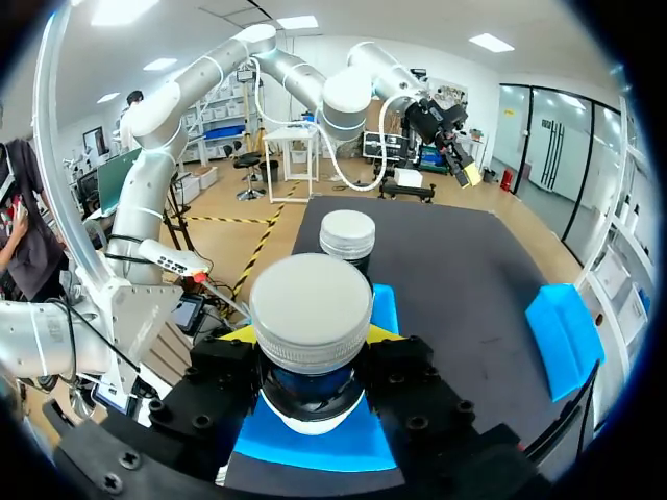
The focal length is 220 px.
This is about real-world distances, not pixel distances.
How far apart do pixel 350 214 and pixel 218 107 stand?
453.3 centimetres

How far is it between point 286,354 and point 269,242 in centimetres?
172.1

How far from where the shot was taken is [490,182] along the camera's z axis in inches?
132.49

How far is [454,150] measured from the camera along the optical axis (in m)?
0.304

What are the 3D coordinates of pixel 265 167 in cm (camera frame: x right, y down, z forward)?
(-71.7, -97.8, 262.7)

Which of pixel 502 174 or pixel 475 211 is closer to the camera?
pixel 475 211

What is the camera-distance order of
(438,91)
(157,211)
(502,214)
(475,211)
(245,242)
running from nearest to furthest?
(157,211) < (475,211) < (245,242) < (502,214) < (438,91)

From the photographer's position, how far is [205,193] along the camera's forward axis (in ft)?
8.664

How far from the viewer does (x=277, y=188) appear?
267.3cm

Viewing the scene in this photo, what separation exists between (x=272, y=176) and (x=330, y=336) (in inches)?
112.86

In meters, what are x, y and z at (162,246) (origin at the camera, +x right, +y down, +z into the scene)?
(-0.310, 0.005, 0.348)

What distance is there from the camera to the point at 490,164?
12.186ft

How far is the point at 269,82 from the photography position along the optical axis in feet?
10.626

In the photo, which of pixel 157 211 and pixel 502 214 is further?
pixel 502 214

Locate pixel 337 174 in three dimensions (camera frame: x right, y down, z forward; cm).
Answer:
(22.6, -102.1, 312.5)

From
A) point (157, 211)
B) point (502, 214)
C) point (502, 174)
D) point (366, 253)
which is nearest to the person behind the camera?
point (366, 253)

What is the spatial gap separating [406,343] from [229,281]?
1.472 metres

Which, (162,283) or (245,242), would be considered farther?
(245,242)

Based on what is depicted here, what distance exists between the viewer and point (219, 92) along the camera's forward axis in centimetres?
312.5

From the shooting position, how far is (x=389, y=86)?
336 millimetres

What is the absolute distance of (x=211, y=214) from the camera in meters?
2.160

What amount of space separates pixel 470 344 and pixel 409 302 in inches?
5.31

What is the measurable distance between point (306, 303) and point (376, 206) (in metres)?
0.592
